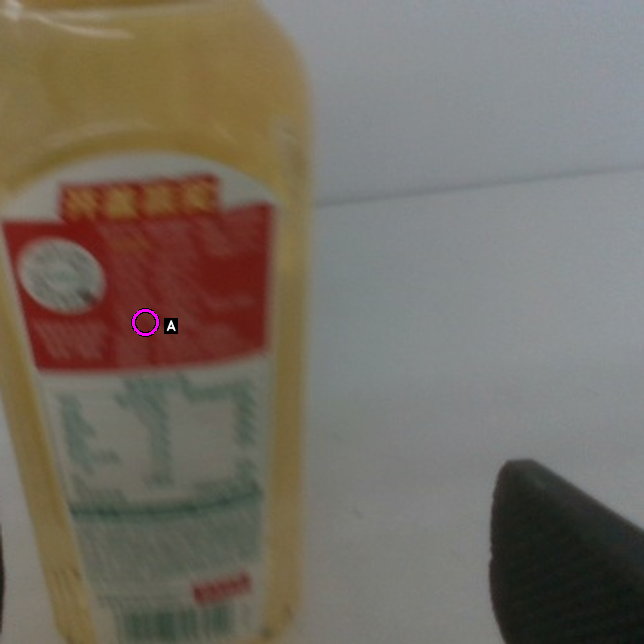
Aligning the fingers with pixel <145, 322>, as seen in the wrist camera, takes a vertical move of 25 mm up.
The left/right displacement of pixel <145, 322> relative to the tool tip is 15 mm left.
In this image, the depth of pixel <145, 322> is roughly 130 mm.
